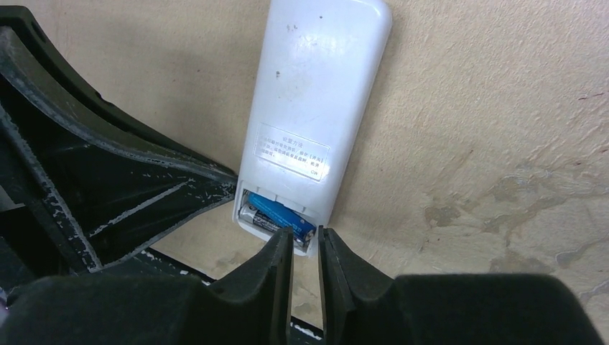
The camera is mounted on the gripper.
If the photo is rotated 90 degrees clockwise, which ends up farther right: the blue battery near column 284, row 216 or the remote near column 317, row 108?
the remote

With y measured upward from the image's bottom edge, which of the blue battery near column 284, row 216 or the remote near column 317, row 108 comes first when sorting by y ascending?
the blue battery

